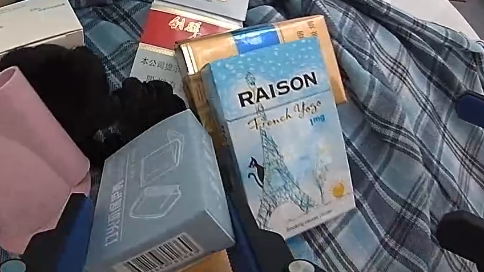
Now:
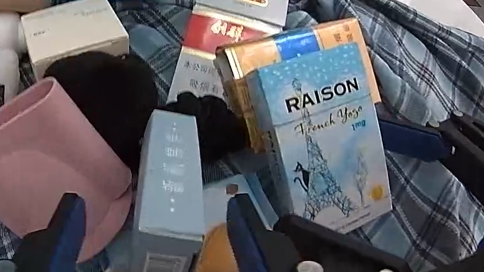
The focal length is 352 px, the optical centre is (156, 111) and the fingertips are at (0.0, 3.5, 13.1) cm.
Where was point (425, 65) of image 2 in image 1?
[398, 60]
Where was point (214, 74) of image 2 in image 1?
[172, 71]
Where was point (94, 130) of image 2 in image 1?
[52, 117]
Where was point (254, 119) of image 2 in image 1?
[209, 114]
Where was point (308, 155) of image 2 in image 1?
[263, 151]
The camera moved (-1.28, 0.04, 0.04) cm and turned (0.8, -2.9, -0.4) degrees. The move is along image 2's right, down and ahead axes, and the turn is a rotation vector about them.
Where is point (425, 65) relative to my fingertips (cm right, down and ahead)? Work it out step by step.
Match in image 1: (398, 60)
Lens distortion: too large to triangulate
Depth by eye: about 23.6 cm
Right of the camera: about 23.3 cm
Down from the camera: about -4.0 cm
From the fingertips = (right, down, depth) - fingertips = (23.3, -4.0, 23.6) - (0.0, 3.5, 13.1) = (23.3, -7.5, 10.5) cm
Between the fingers? no
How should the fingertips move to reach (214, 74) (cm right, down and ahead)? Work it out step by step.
Match in image 1: (172, 71)
Lens distortion: small
Without the rotation = (172, 71) rotated by (-0.8, 2.9, 0.4) degrees = (190, 76)
Shift in x = 190 - 214 = -24 px
Pixels from centre = 190 - 156 = 34 px
Depth = (focal length * move right - pixels from centre * move ahead) / shift = (352 * (-1.28) - 34 * 0.04) / (-24) = (-450.56 - 1.36) / (-24) = -451.92 / (-24) = 18.8 cm
Right of the camera = (x - centre x) * depth / focal length = (214 - 156) * 18.8 / 352 = 3.1 cm
Down from the camera = (y - centre y) * depth / focal length = (74 - 111) * 18.8 / 352 = -2.0 cm
From the fingertips = (right, down, depth) - fingertips = (3.1, -2.0, 18.8) - (0.0, 3.5, 13.1) = (3.1, -5.5, 5.7) cm
Between the fingers? no
